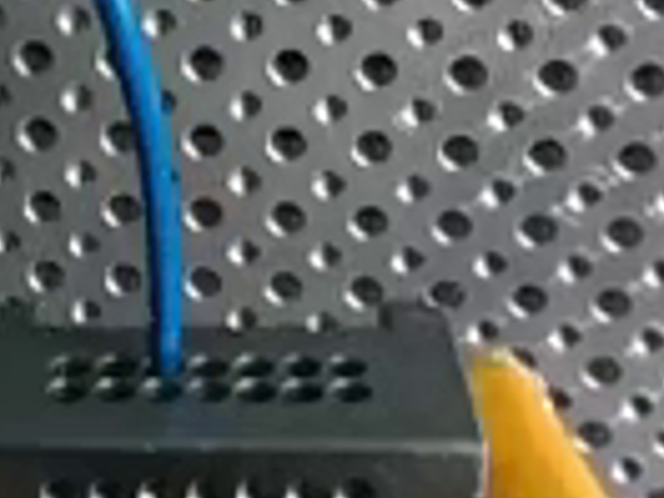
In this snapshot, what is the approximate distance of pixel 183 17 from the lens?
13.43 inches

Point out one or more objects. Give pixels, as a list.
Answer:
- connector [208, 415]

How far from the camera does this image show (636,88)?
35.3cm

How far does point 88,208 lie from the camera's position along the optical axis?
1.209ft

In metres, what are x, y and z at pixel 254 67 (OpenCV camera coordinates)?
(-0.018, -0.042, 0.348)

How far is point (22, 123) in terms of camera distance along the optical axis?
356mm

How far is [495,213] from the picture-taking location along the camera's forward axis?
36.8cm

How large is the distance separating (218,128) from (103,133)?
28 millimetres

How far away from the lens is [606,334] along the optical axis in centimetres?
38.6

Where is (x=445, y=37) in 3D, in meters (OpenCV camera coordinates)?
(0.026, -0.048, 0.344)

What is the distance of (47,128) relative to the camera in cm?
36.3

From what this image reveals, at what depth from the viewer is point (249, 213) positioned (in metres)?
0.368
